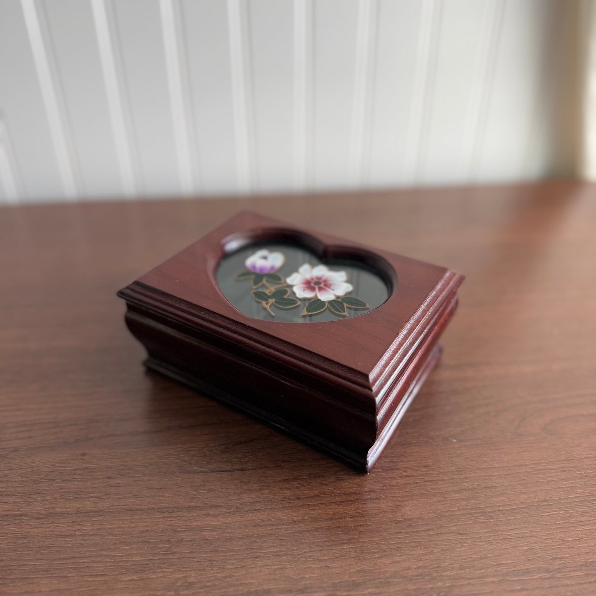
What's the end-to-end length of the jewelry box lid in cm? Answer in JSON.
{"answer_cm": 15.7}

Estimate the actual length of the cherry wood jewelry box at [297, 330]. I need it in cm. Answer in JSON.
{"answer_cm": 16.5}

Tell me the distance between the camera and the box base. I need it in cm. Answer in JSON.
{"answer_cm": 40.7}

